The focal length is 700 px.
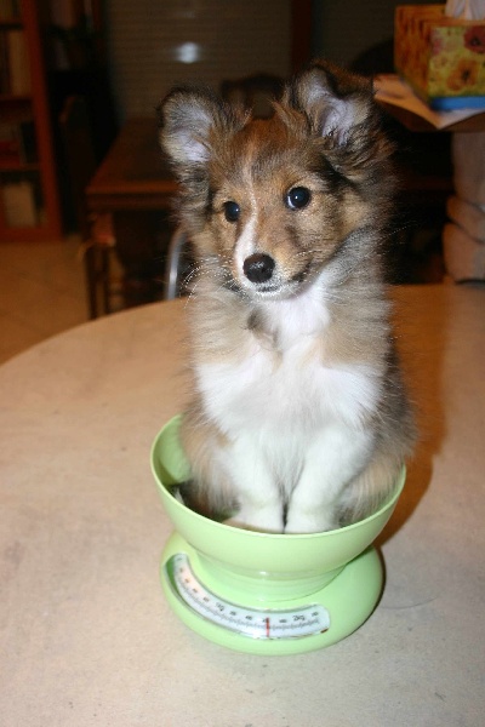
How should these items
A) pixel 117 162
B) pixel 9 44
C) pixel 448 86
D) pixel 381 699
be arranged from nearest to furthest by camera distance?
pixel 381 699 → pixel 448 86 → pixel 117 162 → pixel 9 44

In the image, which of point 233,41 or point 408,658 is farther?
point 233,41

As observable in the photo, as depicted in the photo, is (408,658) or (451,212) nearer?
(408,658)

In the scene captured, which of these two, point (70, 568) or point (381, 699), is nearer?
point (381, 699)

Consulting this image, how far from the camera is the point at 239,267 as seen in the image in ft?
3.18

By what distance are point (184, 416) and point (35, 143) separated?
13.5 feet

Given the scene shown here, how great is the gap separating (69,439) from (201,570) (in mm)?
507

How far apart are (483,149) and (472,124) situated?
30 centimetres

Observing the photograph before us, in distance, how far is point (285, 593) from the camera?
41.1 inches

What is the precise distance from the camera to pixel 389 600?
1.12 metres

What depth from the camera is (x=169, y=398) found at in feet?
5.35

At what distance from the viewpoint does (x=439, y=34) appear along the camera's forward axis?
1.68 meters

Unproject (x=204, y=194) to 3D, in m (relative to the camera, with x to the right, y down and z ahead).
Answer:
(-0.06, -0.27, 1.12)

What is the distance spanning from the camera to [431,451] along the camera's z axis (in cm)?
145

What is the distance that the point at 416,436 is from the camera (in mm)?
1248

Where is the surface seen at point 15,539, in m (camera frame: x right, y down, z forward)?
(-0.39, 0.31, 1.22)

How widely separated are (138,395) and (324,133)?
81 cm

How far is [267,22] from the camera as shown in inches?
195

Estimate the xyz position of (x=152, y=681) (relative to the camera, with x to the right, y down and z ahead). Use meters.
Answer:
(-0.13, 0.44, 0.97)

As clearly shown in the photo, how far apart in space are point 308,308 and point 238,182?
220 millimetres

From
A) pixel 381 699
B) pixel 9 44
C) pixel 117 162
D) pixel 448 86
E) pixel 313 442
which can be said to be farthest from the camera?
pixel 9 44

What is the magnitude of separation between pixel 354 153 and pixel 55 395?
3.02 ft

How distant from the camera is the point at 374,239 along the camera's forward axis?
3.51 ft
